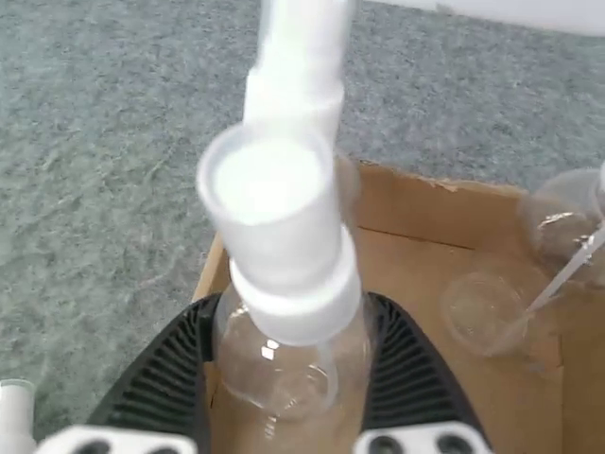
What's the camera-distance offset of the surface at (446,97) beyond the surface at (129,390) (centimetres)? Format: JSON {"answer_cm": 23.2}
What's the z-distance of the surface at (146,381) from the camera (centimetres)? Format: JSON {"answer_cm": 8.9}
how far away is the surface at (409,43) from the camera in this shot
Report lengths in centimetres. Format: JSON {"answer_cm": 33.3}
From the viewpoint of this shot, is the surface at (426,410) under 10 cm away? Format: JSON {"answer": true}
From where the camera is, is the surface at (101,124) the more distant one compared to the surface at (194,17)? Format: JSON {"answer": false}
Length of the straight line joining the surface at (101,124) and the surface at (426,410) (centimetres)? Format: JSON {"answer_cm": 27.3}
